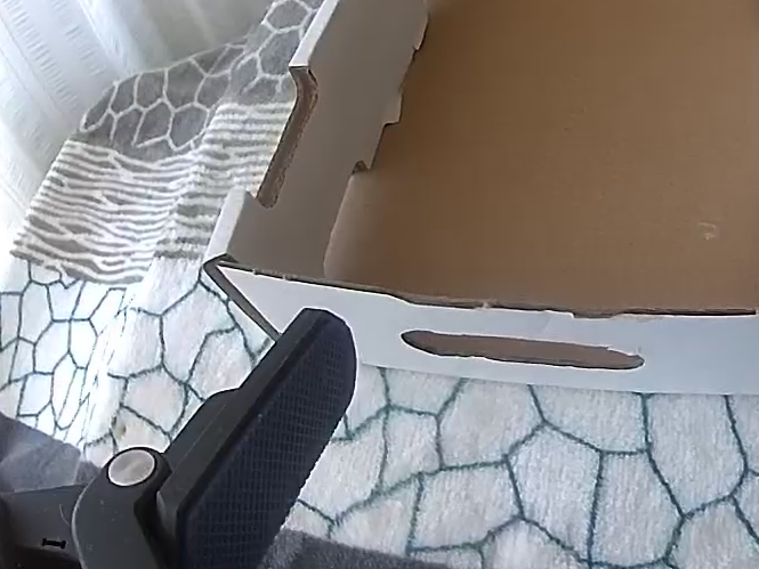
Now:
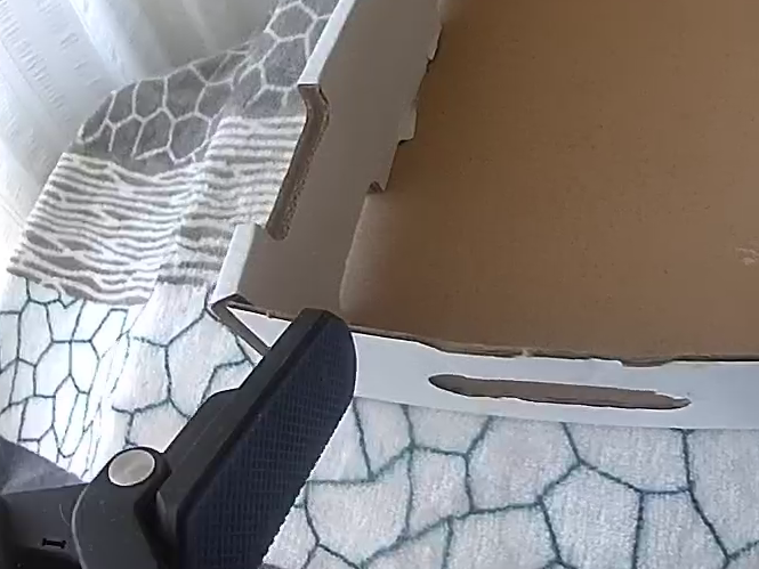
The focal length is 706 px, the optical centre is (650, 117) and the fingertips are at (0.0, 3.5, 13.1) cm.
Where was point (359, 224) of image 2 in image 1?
[344, 200]
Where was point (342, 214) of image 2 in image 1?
[329, 189]
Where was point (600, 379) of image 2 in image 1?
[555, 332]
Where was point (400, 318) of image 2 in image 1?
[375, 279]
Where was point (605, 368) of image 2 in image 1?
[559, 320]
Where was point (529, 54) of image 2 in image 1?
[509, 44]
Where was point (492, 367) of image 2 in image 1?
[456, 320]
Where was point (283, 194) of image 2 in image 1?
[273, 165]
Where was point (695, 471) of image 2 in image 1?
[653, 432]
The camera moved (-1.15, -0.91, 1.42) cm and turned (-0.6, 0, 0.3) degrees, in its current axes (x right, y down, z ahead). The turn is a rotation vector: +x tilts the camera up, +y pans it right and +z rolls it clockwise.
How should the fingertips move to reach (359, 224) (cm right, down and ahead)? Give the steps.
Match in image 1: (344, 200)
Lens distortion: large, but it mostly cancels out here
Without the rotation = (344, 200) rotated by (0.6, 0, -0.3) degrees = (345, 194)
Shift in y = 194 - 224 = -30 px
Pixels from centre = 194 - 117 = 77 px
Depth = (focal length * move down - pixels from centre * move ahead) / shift = (706 * (-0.91) - 77 * 1.42) / (-30) = (-642.46 - 109.34) / (-30) = -751.8 / (-30) = 25.1 cm
Right of the camera ≈ -11.0 cm
Down from the camera ≈ 4.1 cm
From the fingertips = (right, down, depth) - fingertips = (-11.0, 4.1, 25.1) - (0.0, 3.5, 13.1) = (-11.0, 0.6, 12.0) cm
Between the fingers? no
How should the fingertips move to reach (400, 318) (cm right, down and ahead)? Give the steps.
Match in image 1: (375, 279)
Lens distortion: too large to triangulate
Depth ≈ 21.7 cm
Right of the camera ≈ -8.3 cm
Down from the camera ≈ 6.7 cm
From the fingertips = (right, down, depth) - fingertips = (-8.3, 6.7, 21.7) - (0.0, 3.5, 13.1) = (-8.3, 3.2, 8.6) cm
Between the fingers? no
